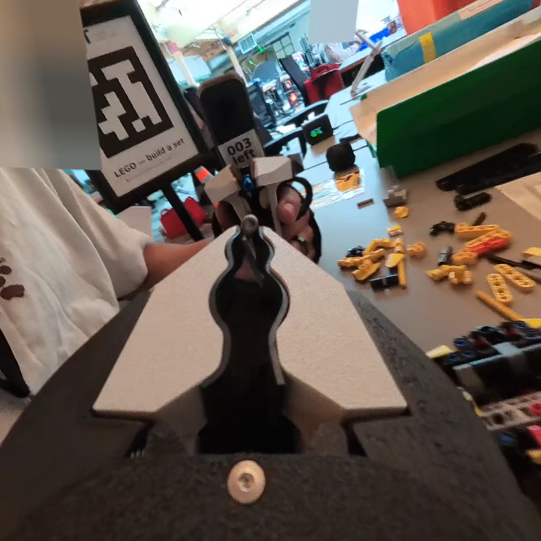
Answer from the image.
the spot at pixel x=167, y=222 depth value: 3.288 m
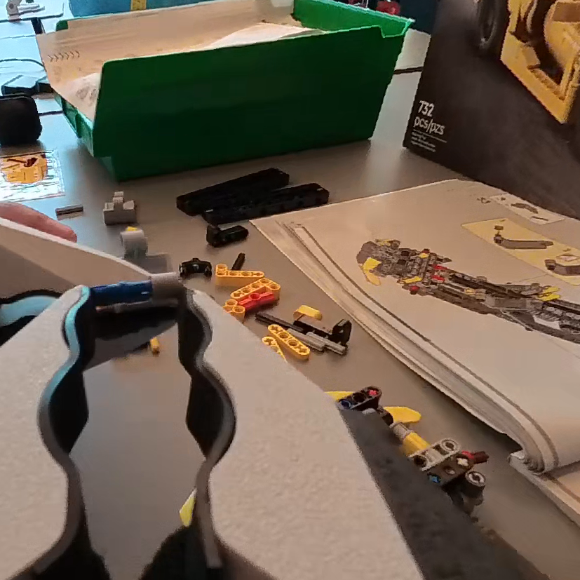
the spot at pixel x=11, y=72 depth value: 0.810 m
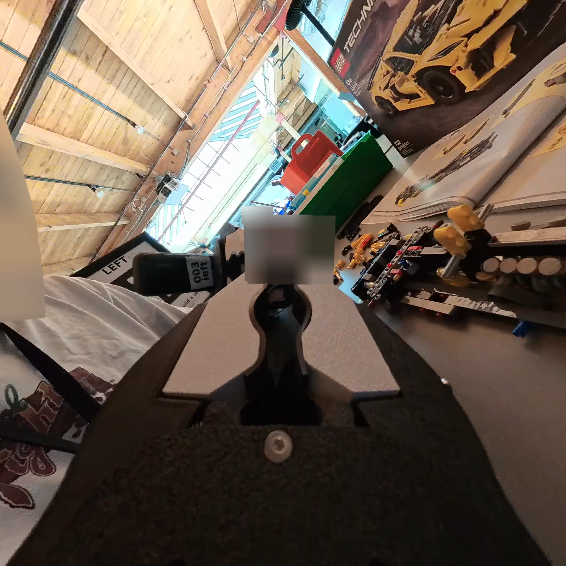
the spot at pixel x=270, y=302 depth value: 0.160 m
